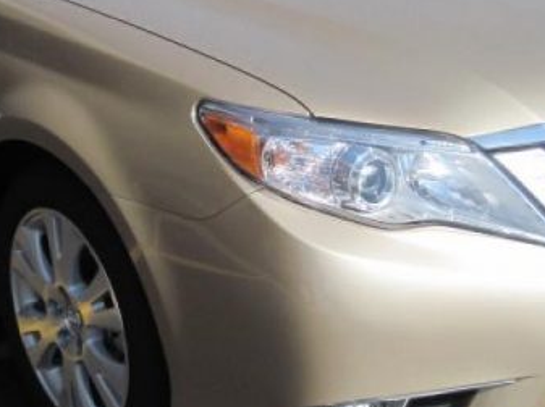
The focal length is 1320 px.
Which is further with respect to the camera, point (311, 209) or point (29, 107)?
point (29, 107)

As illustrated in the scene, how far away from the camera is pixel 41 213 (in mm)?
3125

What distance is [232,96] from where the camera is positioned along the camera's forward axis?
2.66 meters

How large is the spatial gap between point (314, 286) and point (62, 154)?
746 millimetres

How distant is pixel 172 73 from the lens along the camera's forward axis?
2764 millimetres

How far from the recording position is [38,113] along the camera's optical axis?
301cm

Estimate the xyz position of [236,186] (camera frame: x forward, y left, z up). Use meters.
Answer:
(2.59, 0.07, 0.03)

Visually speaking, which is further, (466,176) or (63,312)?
(63,312)

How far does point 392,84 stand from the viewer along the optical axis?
2674 mm

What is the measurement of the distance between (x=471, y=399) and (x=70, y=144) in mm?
1017

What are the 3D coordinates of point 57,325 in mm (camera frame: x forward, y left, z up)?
(3203, 519, -294)

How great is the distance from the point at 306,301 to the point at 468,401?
40 centimetres

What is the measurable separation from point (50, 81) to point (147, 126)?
38 cm

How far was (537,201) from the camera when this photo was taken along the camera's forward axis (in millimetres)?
2556

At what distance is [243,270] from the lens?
2.57m

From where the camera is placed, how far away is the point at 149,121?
9.06 feet

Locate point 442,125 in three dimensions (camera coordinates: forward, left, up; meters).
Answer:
(2.58, -0.33, 0.15)

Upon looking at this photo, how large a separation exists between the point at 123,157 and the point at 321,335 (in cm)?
60

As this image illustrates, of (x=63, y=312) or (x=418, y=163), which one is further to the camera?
(x=63, y=312)

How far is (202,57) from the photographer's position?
278cm

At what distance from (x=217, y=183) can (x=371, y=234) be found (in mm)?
324
